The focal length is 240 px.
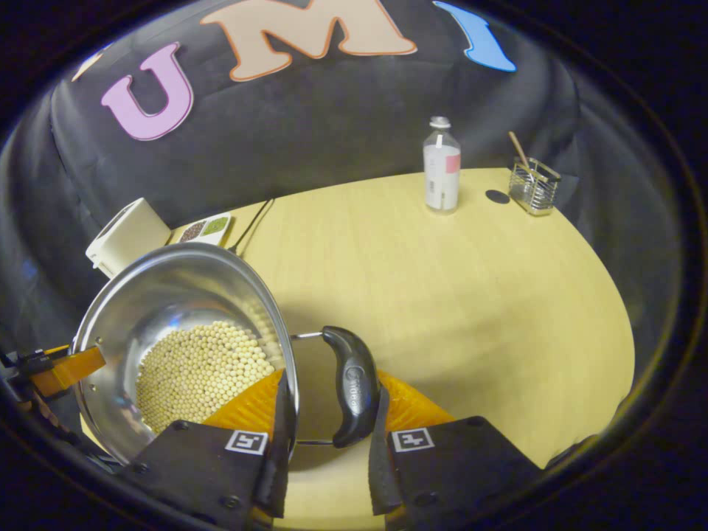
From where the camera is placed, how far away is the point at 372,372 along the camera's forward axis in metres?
0.114

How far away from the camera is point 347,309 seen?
31.0 cm

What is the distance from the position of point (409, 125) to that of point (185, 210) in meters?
0.614

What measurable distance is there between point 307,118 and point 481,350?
0.532 meters

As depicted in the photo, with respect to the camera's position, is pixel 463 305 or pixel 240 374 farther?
pixel 463 305

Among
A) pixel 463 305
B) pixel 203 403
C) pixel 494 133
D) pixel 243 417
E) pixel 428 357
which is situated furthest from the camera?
pixel 494 133

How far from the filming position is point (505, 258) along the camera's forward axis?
1.050 feet

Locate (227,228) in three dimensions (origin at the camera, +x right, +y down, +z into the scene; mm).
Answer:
(-284, -98, 475)

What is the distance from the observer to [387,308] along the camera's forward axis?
302mm

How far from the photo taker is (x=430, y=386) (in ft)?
0.725

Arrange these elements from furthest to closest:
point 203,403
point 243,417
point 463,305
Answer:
1. point 463,305
2. point 203,403
3. point 243,417

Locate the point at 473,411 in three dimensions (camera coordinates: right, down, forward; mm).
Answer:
(138, 178, 188)

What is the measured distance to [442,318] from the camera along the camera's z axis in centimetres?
27.7

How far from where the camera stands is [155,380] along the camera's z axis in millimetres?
166

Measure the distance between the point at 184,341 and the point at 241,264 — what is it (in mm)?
147

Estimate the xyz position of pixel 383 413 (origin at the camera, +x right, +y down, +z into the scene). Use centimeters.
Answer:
(1.5, 7.3, 8.5)

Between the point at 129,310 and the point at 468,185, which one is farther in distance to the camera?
the point at 468,185

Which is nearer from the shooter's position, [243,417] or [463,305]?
[243,417]

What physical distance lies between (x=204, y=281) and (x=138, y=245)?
44.7 cm

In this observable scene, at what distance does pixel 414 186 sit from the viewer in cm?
48.5

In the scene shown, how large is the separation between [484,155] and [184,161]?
28.78 inches

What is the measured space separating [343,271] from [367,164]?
0.309m

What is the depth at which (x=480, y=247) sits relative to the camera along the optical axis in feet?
1.127
